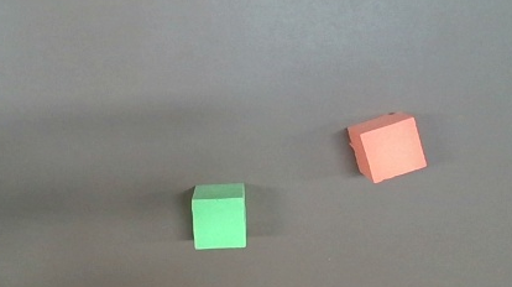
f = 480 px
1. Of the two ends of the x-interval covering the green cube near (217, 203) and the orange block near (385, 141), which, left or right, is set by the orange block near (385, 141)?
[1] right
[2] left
[1]
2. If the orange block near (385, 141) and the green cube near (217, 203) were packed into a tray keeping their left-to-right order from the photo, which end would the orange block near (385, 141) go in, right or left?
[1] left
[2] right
[2]
